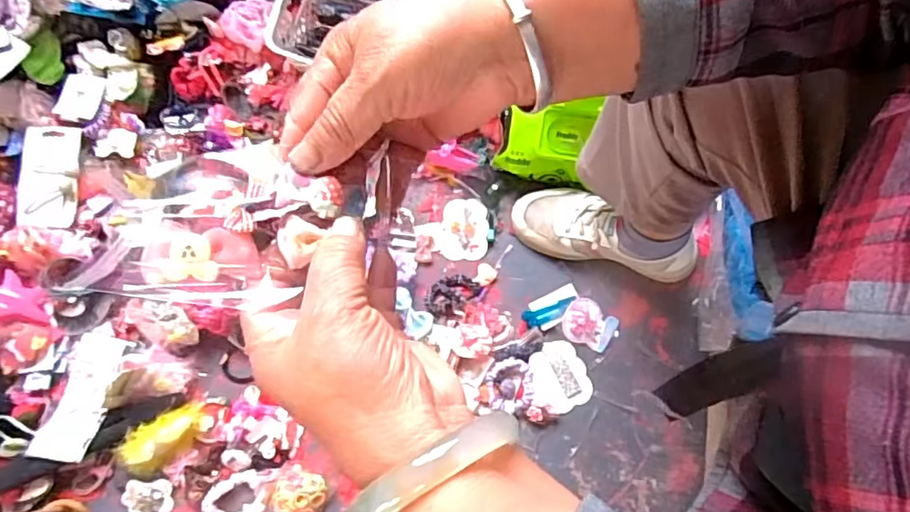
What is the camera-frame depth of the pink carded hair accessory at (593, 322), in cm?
74.3
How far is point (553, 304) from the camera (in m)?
0.744
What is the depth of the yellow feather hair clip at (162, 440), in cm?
68.3
